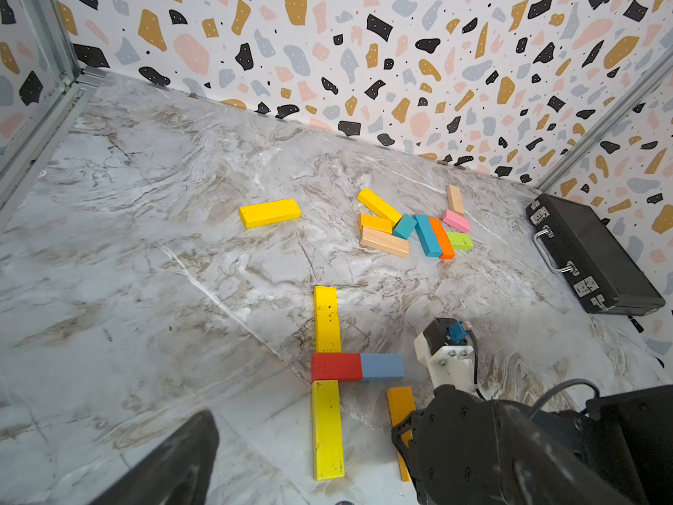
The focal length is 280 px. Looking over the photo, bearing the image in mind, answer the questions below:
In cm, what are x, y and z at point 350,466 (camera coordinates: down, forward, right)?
(21.5, 29.5, 1.6)

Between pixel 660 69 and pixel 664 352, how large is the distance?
62.6cm

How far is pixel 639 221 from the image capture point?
2.142ft

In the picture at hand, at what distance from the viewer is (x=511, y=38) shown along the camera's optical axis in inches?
23.08

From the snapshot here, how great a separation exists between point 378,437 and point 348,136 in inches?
23.71

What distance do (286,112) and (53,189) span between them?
425 mm

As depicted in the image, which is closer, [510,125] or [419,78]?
[419,78]

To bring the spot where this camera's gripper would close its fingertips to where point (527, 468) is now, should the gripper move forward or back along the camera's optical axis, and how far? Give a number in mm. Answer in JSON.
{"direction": "back", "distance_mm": 21}

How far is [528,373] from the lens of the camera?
0.43m

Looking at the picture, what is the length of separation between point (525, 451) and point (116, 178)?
1.694 feet

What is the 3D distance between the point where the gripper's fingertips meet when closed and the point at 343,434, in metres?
0.26

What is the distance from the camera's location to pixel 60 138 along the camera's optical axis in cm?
43.1

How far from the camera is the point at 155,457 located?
0.07 m

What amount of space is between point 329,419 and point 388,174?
48.3 cm

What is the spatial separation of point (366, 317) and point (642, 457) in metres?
0.30

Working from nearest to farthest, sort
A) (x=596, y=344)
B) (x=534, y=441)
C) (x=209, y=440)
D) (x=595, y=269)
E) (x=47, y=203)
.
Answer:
(x=534, y=441) < (x=209, y=440) < (x=47, y=203) < (x=596, y=344) < (x=595, y=269)

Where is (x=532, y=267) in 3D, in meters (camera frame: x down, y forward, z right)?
(0.033, 0.602, 0.439)

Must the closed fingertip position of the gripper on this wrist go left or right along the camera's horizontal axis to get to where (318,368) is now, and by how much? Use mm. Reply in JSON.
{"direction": "left", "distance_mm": 27}

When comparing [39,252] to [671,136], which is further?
[671,136]

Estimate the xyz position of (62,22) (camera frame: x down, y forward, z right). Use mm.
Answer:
(-352, 510, -444)

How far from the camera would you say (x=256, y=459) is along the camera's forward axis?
27.8cm

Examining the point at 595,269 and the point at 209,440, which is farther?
the point at 595,269

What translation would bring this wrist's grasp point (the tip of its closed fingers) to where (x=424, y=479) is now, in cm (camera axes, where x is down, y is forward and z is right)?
(7.3, 6.8, 4.6)

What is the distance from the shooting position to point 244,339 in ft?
1.12

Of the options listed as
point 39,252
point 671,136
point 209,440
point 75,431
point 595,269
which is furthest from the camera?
point 671,136

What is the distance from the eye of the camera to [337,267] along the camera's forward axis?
44.2 cm

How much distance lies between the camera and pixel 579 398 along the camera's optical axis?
0.44 m
